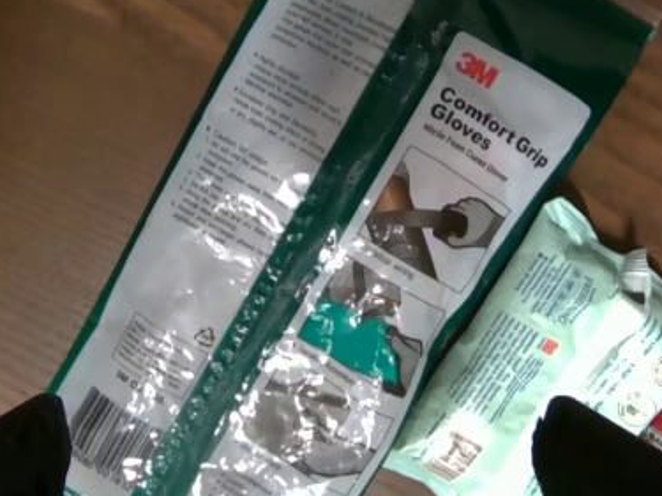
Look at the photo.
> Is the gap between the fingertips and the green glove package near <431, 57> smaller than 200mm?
Yes.
